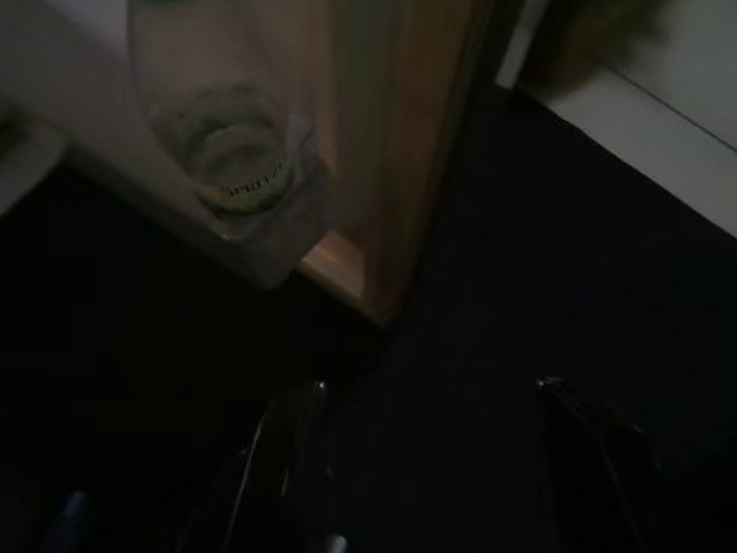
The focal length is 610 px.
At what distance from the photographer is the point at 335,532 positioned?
22.92 inches

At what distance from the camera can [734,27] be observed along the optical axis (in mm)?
814

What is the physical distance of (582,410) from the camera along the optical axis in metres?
0.091

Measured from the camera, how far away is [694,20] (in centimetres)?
81.6

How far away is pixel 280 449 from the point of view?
0.084 meters

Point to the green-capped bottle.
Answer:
(207, 102)

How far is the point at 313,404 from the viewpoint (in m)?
0.100

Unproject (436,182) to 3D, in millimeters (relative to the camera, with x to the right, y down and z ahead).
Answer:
(29, -40, 255)

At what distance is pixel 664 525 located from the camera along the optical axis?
0.071 m

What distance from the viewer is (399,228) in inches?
12.24

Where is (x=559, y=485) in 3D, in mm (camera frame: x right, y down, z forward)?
(30, 33, 94)
